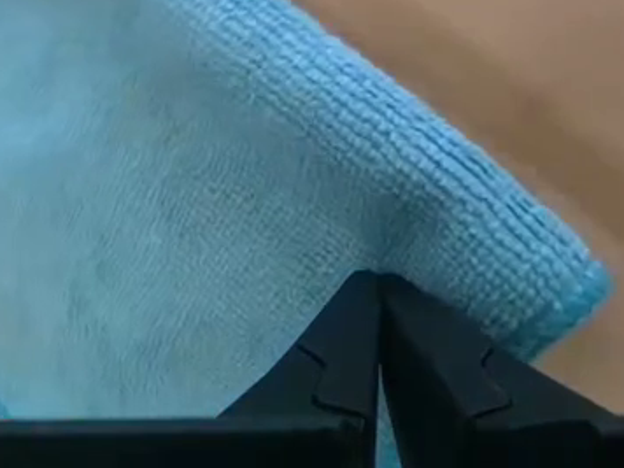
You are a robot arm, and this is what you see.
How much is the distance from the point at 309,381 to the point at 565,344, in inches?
The distance is about 2 inches.

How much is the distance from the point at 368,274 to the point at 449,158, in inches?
The distance is about 1 inch.

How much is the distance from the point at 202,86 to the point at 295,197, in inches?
The distance is about 1 inch.

